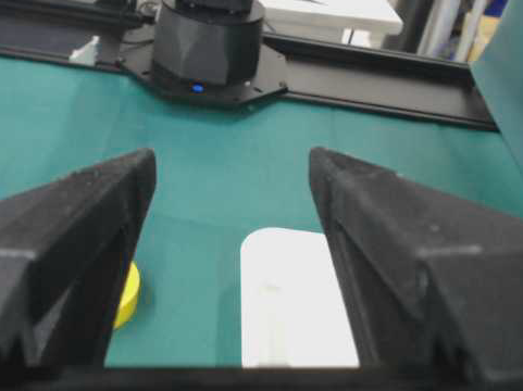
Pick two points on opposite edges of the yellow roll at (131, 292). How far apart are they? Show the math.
Real size ≈ 4.1 cm
Edge pixels: (123, 325), (137, 269)
Size in the image = sqrt((137 - 123)^2 + (325 - 269)^2) = 58 px
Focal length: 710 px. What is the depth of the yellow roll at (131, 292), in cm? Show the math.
Distance = focal length * real size / size in the image = 710 * 4.1 / 58 = 50.2 cm
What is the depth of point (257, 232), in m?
0.535
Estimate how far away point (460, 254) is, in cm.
8.6
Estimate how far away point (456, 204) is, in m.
0.107
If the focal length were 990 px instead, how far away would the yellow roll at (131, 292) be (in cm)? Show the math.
Distance = focal length * real size / size in the image = 990 * 4.1 / 58 = 70.0 cm
